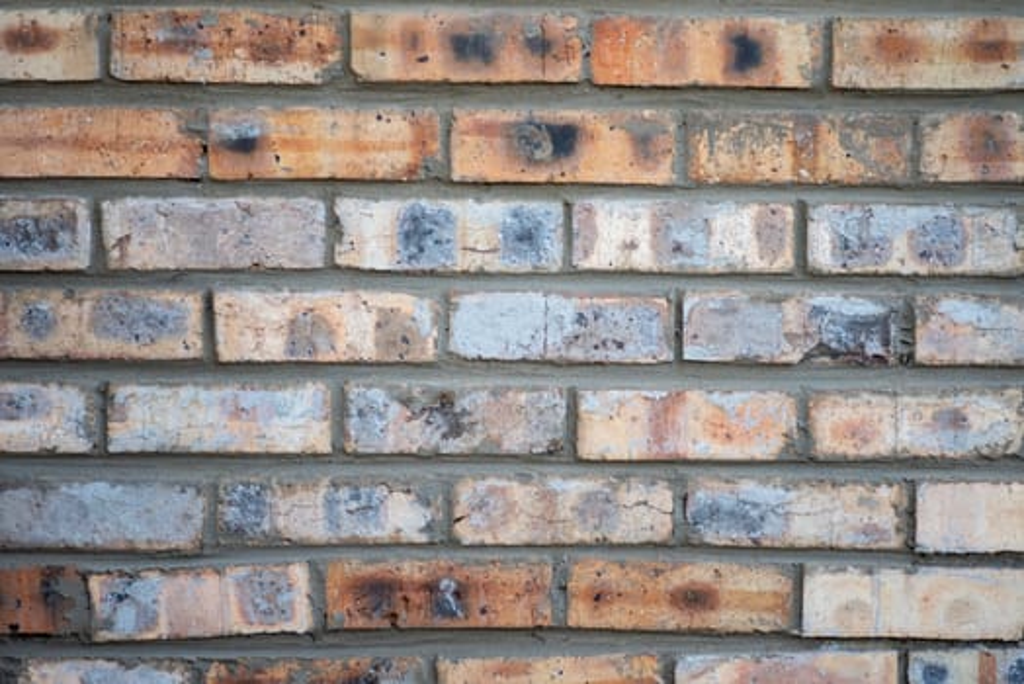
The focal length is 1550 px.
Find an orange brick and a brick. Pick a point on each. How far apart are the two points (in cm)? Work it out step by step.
Orange brick: pixel (681, 597), depth ≈ 152.1 cm
Brick: pixel (706, 51), depth ≈ 150.6 cm
Offset in the image plane ≈ 53.1 cm
Depth offset = 152.1 − 150.6 = 1.5 cm
Total distance = √(offset in the image plane² + depth offset²) = √(53.1² + 1.5²) = 53.1 cm
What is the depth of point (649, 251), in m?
1.511
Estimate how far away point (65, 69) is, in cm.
150.0
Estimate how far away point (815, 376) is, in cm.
151.8
